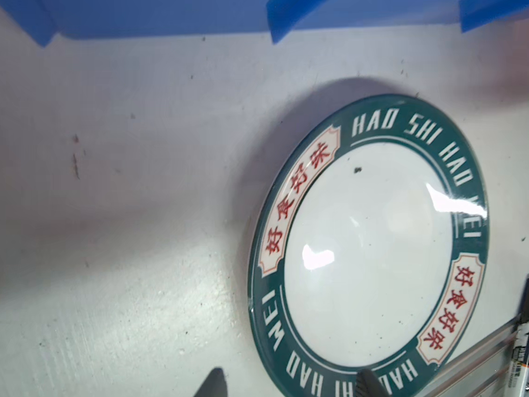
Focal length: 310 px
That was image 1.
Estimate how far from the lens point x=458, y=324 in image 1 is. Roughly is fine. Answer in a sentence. Point x=458, y=324 in image 1 sits 0.23 metres from the camera.
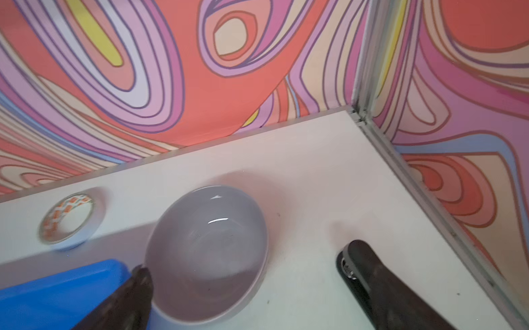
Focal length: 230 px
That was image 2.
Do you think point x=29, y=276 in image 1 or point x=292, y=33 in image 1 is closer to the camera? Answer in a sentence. Between point x=29, y=276 in image 1 and point x=292, y=33 in image 1, the one that comes first in depth is point x=29, y=276 in image 1.
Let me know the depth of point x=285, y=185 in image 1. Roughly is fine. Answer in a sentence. Measured from the camera, point x=285, y=185 in image 1 is 0.17 metres away.
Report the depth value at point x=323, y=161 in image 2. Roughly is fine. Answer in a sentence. Relative to the camera, point x=323, y=161 in image 2 sits at a depth of 0.41 metres.
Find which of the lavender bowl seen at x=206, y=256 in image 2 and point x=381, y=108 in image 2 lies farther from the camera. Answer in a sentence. Of the lavender bowl seen at x=206, y=256 in image 2 and point x=381, y=108 in image 2, the one sitting further away is point x=381, y=108 in image 2.
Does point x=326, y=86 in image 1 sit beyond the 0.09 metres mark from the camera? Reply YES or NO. YES
